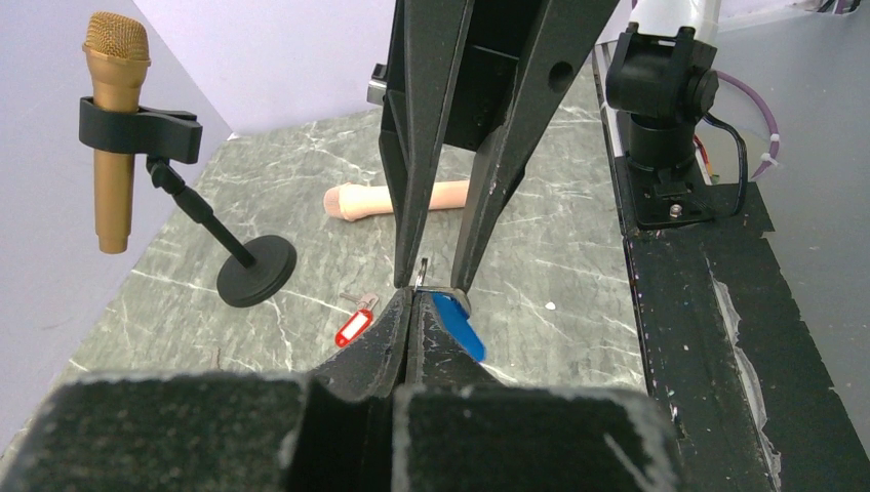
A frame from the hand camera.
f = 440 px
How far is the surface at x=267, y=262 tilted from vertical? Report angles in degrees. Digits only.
87

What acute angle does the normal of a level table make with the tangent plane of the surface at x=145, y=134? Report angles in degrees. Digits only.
2

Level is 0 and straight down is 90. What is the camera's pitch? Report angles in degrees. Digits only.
45

